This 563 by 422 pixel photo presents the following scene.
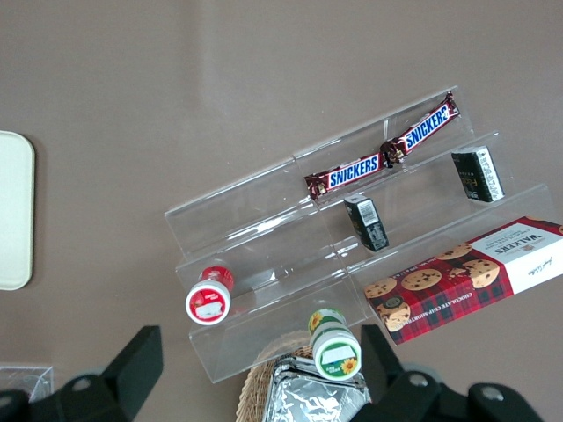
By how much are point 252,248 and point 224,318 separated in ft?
0.514

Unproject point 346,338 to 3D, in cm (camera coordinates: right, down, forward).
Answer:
(5.8, 12.6, 34.0)

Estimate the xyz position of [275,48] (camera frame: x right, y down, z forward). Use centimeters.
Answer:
(-1.7, -25.0, 54.7)

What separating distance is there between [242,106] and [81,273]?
37.9 cm

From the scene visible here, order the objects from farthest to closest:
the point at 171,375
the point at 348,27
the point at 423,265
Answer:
the point at 171,375, the point at 348,27, the point at 423,265

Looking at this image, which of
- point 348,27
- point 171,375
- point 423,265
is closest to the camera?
point 423,265

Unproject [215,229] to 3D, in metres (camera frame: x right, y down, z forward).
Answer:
(-0.118, 0.036, 0.579)

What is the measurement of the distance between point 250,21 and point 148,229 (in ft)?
1.205

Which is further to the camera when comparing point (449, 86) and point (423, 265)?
point (449, 86)

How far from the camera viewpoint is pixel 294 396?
1.768ft

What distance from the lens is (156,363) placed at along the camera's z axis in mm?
135

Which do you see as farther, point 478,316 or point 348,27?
point 478,316

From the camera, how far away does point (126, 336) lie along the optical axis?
1.958 feet

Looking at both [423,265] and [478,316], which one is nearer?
[423,265]

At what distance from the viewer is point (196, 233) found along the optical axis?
57.8cm

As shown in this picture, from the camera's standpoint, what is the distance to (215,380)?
1.505 ft

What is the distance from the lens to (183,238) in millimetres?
577

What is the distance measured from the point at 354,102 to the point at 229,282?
34.6 cm

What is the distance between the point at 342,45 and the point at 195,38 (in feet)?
0.749

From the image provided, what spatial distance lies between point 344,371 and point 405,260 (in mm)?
174

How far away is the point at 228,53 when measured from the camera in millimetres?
545

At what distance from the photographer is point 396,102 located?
22.61 inches

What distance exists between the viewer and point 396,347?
0.631 metres
